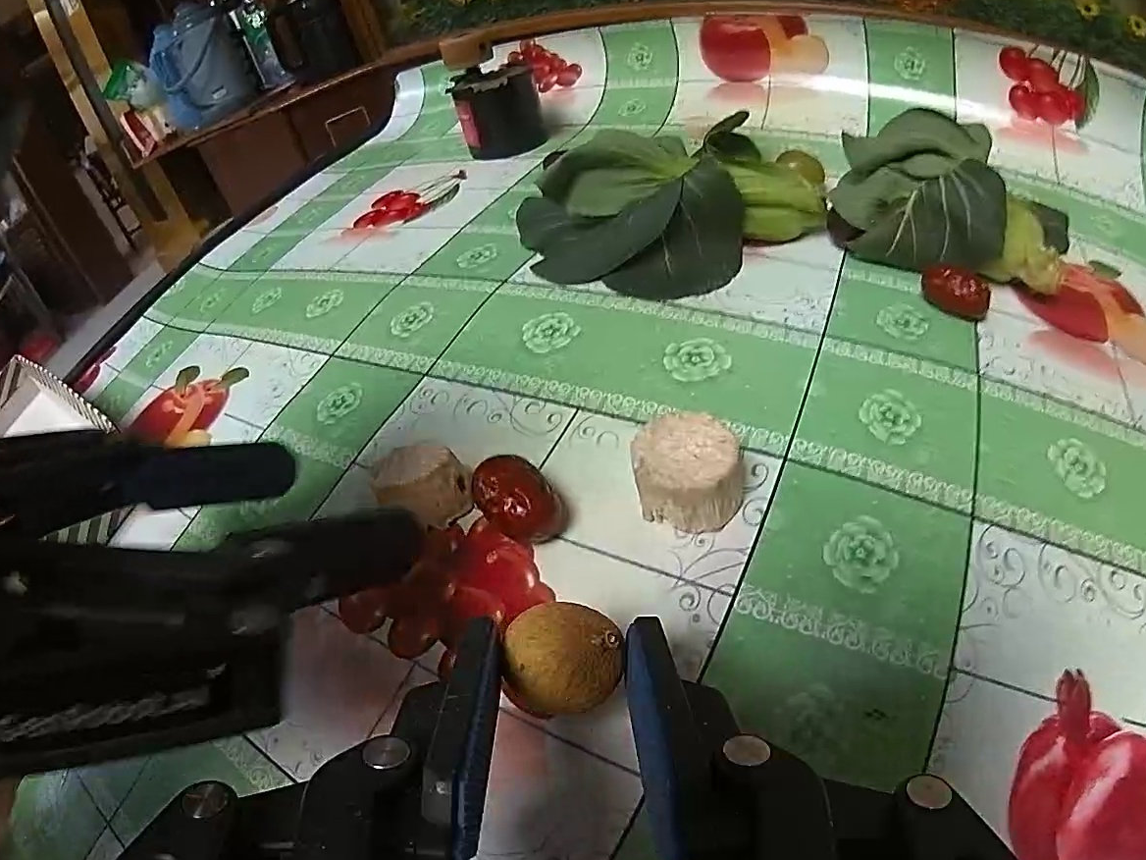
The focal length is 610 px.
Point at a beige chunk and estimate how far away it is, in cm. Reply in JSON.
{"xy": [685, 456], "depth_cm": 15.1}
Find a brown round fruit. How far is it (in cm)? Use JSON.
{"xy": [559, 647], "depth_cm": 11.3}
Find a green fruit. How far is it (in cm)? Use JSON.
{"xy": [800, 160], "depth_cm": 24.0}
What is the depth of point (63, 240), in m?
2.457
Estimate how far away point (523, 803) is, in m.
0.124
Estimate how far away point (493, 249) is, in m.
0.281
